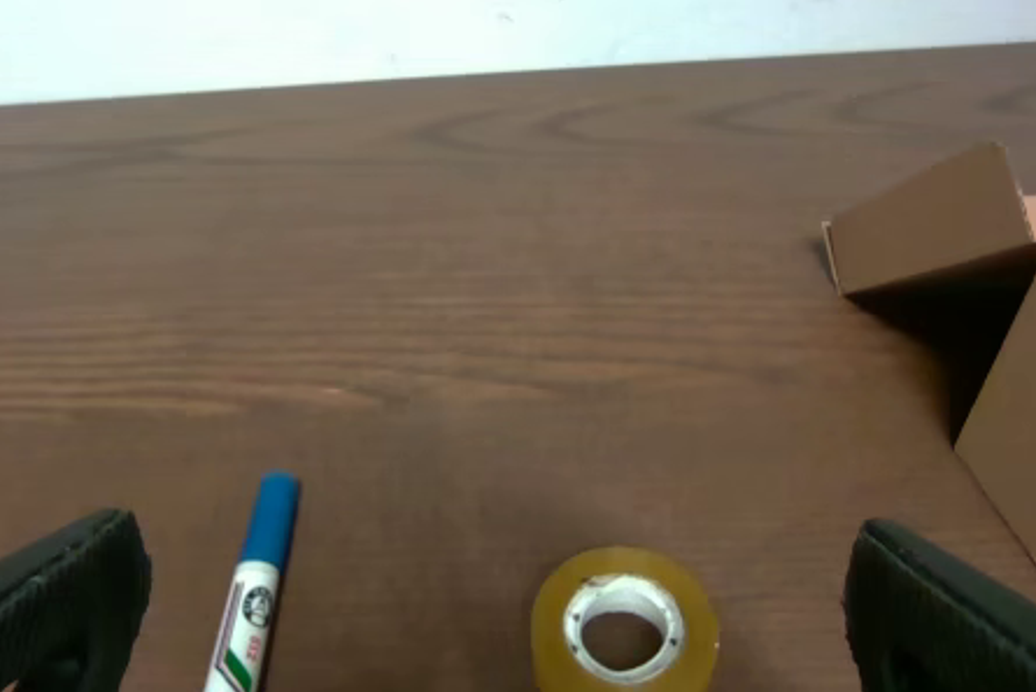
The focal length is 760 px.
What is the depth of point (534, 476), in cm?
29.6
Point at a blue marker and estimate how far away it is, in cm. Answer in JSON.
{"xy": [229, 662], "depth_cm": 22.8}
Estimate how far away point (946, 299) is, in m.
0.35
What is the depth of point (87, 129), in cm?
57.0
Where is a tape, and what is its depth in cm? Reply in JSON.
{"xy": [615, 578], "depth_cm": 23.9}
